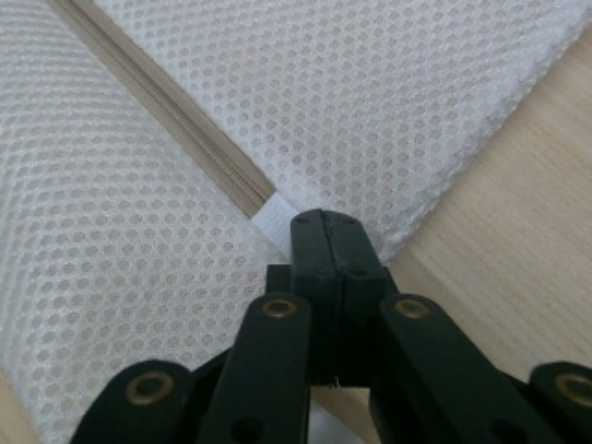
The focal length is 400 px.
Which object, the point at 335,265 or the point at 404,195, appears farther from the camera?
the point at 404,195

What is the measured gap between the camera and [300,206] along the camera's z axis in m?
0.10

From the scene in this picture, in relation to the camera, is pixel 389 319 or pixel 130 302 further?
pixel 130 302

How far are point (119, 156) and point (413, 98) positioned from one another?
83 mm

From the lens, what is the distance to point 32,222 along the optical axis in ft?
0.33

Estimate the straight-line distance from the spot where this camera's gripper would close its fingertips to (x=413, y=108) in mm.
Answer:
47

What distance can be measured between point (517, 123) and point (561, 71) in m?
0.02

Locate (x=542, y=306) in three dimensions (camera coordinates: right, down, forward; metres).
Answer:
(0.063, 0.022, 0.103)

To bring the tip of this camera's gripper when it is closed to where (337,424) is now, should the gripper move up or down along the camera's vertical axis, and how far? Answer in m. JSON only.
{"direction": "down", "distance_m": 0.041}

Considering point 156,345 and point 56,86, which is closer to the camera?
point 156,345

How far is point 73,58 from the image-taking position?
132 mm

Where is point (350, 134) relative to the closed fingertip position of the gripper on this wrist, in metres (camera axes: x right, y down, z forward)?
(0.009, -0.032, 0.004)

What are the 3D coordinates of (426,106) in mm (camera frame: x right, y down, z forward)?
(37, -33, 115)

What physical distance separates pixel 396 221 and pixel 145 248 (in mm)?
63

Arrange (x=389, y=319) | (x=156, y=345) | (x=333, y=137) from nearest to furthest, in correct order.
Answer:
(x=389, y=319), (x=156, y=345), (x=333, y=137)

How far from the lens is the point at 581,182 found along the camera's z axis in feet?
0.35

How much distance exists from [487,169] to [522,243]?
2.2 cm

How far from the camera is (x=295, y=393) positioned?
0.168 feet

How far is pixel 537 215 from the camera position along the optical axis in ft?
0.35

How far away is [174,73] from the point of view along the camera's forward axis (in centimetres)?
12.6

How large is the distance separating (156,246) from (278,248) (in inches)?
1.19

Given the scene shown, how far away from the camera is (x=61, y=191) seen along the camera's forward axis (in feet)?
0.33

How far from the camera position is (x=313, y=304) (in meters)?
0.07

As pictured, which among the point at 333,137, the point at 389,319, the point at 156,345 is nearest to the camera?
the point at 389,319

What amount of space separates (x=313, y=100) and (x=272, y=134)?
16 mm

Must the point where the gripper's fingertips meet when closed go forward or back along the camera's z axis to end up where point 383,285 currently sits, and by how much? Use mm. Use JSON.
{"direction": "back", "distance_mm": 40}

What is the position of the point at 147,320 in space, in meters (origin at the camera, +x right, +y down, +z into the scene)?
(-0.035, 0.024, 0.095)
